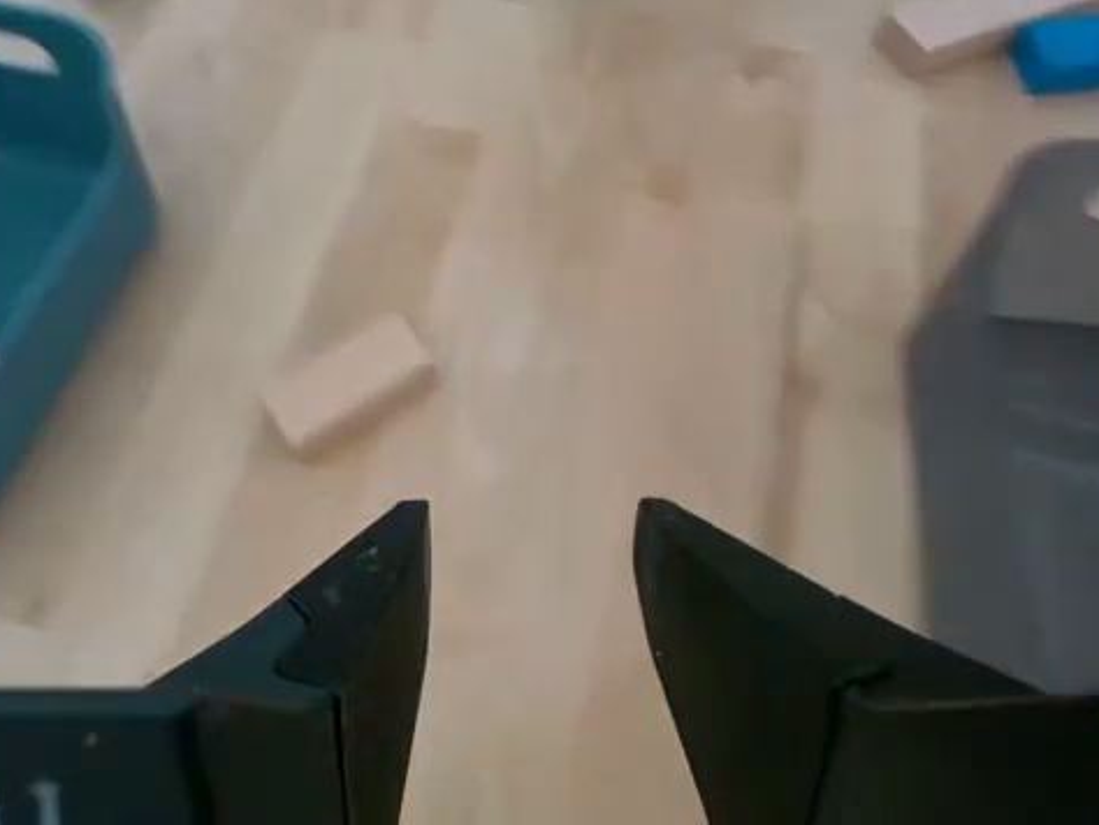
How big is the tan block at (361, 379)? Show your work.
True size ≈ 6.1 cm
Opposite edges: (275, 433), (420, 344)
Size in the image = √((420 − 275)² + (433 − 344)²) = 170 px
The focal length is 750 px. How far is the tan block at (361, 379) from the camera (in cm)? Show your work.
Depth = focal length × true size ÷ size in the image = 750 × 6.1 ÷ 170 = 26.9 cm
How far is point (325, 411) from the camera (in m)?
0.270
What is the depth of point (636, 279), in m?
0.302
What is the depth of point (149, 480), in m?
0.279
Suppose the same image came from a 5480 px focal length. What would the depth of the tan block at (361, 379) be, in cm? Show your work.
Depth = focal length × true size ÷ size in the image = 5480 × 6.1 ÷ 170 = 196.6 cm
